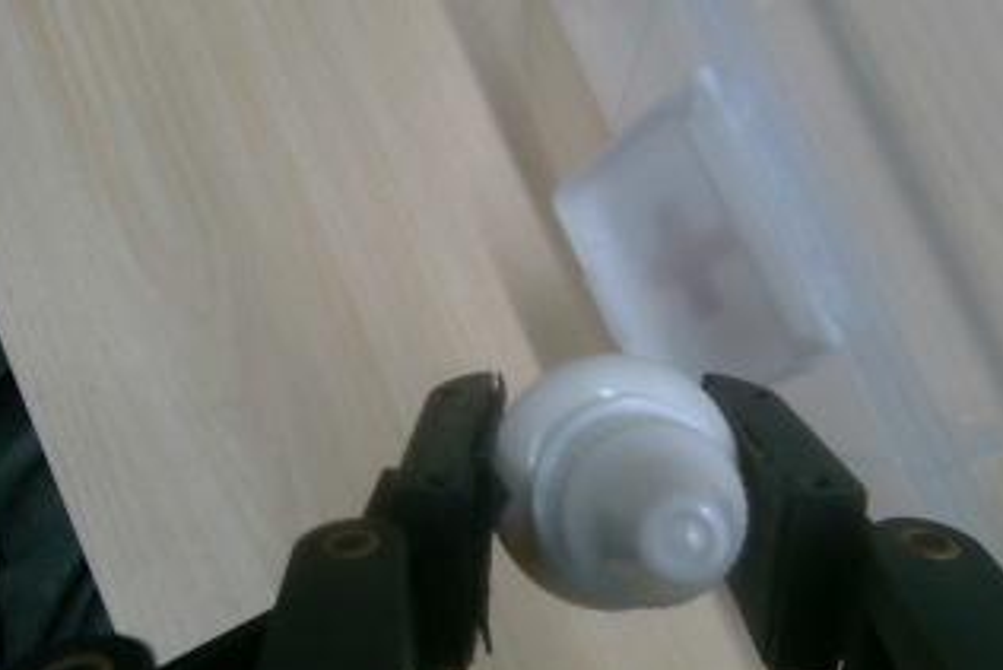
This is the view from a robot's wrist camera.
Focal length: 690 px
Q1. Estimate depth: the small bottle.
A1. ~7.0 centimeters

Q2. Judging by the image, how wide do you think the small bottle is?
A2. ~2.7 centimeters

